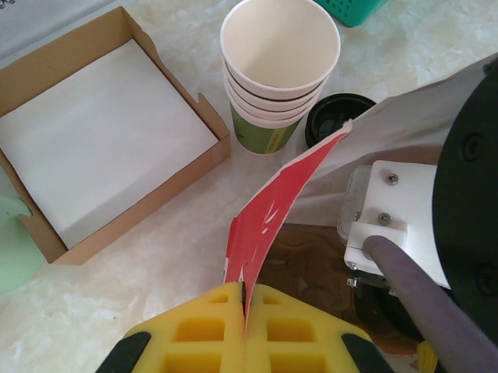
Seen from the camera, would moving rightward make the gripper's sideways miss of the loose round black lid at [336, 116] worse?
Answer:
no
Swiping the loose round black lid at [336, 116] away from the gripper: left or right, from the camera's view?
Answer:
right
